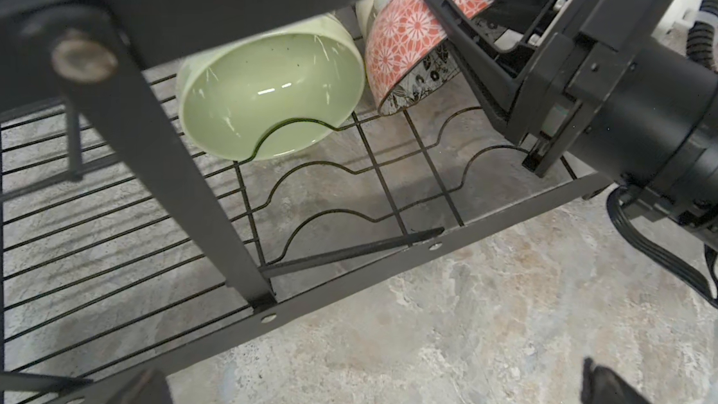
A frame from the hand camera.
the red-and-white patterned bowl at <411, 64> horizontal side vs hand = right
the red-and-white patterned bowl at <411, 64> approach-axis distance ahead of gripper = 15.9 centimeters
